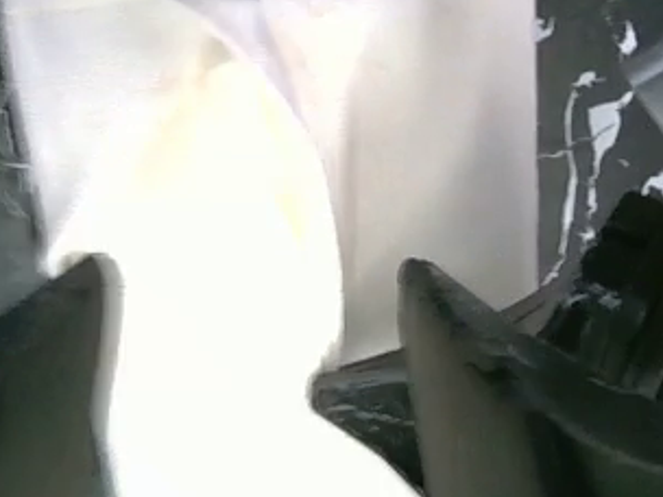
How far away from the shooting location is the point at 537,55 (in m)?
0.286

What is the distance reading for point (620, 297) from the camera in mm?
186

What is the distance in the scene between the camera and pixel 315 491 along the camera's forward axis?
299 mm

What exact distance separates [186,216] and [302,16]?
0.066 m

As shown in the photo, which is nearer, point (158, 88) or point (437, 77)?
point (158, 88)

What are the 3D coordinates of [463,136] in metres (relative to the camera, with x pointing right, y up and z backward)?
(0.043, 0.037, -0.279)

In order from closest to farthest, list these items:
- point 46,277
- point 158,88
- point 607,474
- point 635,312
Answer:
point 607,474 → point 635,312 → point 158,88 → point 46,277

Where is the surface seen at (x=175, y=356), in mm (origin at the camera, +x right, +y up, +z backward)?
(-47, -32, -259)

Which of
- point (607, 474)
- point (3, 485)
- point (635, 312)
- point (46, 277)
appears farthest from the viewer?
point (46, 277)

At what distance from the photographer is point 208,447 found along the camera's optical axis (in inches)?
10.82

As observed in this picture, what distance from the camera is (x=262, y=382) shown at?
275 millimetres

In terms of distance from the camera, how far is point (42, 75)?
0.216 m

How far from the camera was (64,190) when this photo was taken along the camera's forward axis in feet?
0.751

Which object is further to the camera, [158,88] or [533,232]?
[533,232]

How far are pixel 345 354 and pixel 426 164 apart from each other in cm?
6.9

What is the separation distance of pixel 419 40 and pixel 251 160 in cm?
6.4

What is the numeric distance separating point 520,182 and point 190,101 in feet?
0.413

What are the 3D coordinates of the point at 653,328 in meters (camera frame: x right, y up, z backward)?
(0.068, -0.016, -0.187)

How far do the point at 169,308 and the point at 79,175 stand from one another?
4.9 centimetres

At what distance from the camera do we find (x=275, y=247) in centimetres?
26.0

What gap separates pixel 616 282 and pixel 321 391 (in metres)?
0.112

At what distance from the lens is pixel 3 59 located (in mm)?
222

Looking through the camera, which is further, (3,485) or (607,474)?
(3,485)
